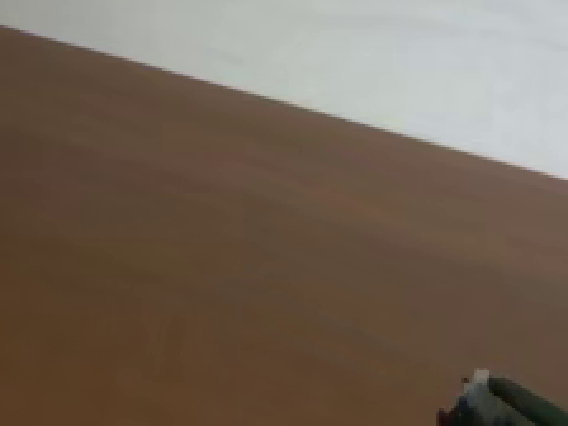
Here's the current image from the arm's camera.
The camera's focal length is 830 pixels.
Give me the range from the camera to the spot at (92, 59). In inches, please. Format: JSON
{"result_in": 23.8}
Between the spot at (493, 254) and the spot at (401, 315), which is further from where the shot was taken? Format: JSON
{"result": "spot at (493, 254)"}
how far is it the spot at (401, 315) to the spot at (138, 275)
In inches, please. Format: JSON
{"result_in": 5.3}
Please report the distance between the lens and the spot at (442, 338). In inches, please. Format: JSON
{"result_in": 17.4}
